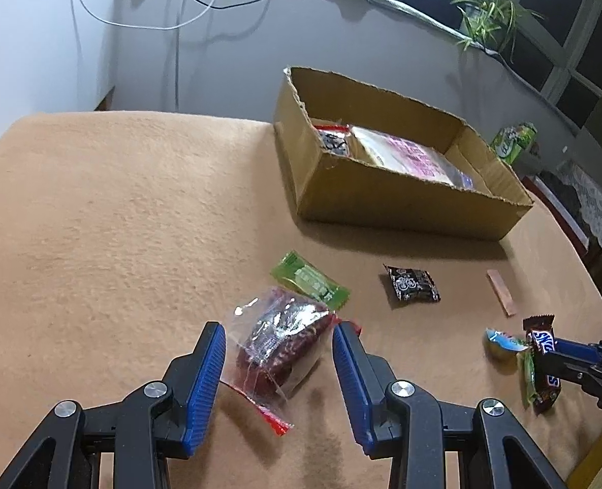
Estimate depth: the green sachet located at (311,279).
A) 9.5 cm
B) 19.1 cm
B)
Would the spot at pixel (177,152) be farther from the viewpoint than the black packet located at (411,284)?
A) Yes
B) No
A)
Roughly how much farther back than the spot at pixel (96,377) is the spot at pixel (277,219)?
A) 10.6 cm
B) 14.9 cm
A)
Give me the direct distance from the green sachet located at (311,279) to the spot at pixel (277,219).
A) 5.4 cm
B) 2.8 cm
A)
